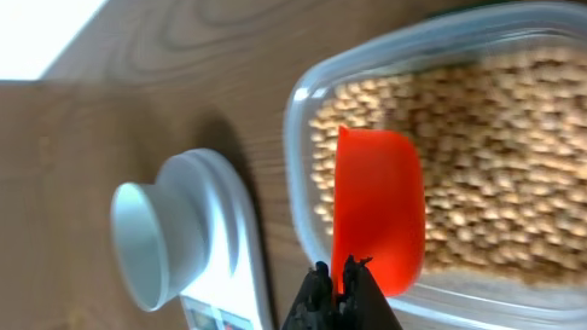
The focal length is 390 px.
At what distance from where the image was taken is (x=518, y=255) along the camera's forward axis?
15.4 cm

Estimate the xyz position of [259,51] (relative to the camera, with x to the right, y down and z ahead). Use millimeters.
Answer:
(-29, -97, 338)

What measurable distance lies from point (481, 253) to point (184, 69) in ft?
1.22

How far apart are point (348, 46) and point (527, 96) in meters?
0.14

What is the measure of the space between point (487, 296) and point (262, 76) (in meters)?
0.25

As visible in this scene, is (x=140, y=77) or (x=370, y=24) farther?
(x=140, y=77)

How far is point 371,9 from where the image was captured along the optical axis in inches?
9.72

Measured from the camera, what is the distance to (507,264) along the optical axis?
15.8 cm

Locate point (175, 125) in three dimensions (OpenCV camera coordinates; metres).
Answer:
(-0.137, -0.047, 0.475)

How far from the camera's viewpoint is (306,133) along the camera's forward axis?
0.693ft

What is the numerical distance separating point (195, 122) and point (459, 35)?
1.123 ft

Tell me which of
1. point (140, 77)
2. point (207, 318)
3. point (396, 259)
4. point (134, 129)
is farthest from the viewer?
point (134, 129)

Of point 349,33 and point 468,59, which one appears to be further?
point 349,33

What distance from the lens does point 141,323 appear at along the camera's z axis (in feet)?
2.18

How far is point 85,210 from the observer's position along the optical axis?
82.9cm

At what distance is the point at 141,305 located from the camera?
15.20 inches

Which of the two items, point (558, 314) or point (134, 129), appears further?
point (134, 129)

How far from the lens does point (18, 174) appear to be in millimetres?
985

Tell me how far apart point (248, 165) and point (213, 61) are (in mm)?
111

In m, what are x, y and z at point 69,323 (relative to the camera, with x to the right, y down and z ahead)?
(-0.559, 0.397, 1.035)

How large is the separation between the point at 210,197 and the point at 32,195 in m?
0.85

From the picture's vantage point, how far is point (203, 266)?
14.54 inches

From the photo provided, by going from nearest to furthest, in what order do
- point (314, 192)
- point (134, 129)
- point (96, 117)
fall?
point (314, 192), point (134, 129), point (96, 117)
